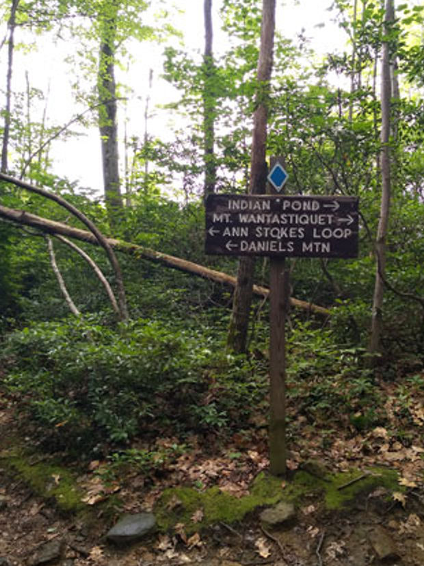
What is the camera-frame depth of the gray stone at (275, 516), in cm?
393.9
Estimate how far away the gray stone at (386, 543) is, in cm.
362.5
